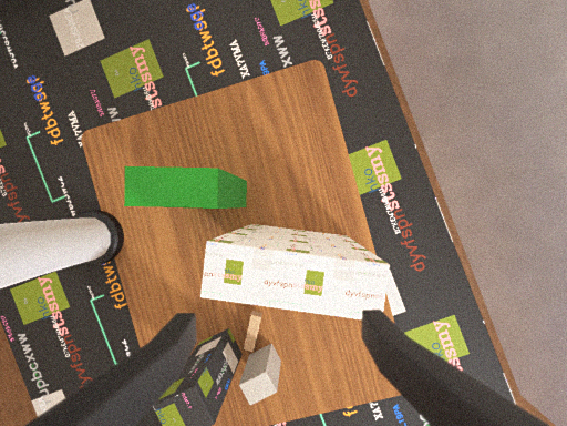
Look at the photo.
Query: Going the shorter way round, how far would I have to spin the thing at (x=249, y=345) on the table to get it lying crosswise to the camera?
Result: About 77 degrees.
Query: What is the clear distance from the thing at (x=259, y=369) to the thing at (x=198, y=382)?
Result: About 1.2 cm.
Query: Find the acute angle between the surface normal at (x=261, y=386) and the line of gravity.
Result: About 0 degrees.
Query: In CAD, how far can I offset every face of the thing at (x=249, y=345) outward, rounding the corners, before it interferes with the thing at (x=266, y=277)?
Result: About 9.2 cm.
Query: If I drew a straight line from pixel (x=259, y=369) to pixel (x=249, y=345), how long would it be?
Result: About 5.6 cm.
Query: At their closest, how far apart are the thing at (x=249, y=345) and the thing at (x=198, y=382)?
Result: About 1.2 cm.
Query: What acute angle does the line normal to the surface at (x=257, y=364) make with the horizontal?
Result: About 0 degrees.
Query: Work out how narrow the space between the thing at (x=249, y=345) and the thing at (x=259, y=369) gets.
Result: About 0.8 cm.
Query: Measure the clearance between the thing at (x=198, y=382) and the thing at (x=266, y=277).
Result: About 12.7 cm.
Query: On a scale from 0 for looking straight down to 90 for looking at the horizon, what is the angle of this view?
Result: About 4 degrees.
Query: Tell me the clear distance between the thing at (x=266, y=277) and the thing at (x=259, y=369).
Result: About 14.1 cm.
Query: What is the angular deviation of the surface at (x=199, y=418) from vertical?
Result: About 90 degrees.
